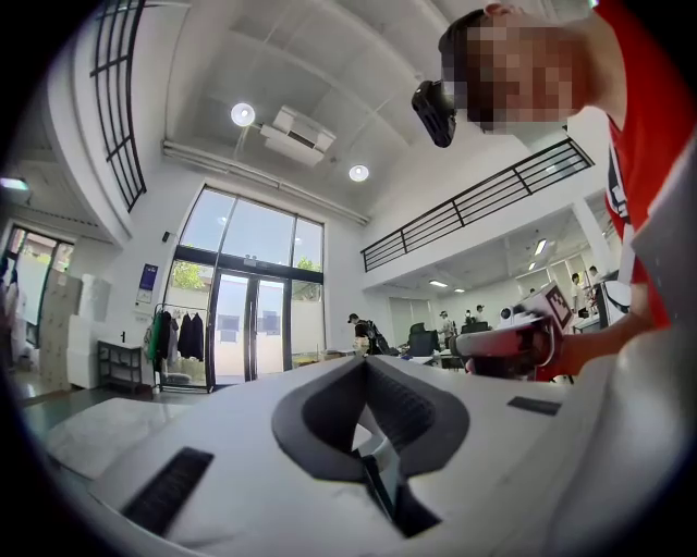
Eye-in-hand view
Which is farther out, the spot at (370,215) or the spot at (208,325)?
The spot at (370,215).
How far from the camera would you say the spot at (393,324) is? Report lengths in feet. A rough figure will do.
16 feet.
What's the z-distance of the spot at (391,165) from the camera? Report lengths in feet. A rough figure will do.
13 feet.
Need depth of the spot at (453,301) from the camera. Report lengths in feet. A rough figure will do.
19 feet.
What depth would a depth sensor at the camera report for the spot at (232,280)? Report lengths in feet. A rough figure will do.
9 feet.
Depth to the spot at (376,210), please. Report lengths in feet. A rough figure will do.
15 feet.
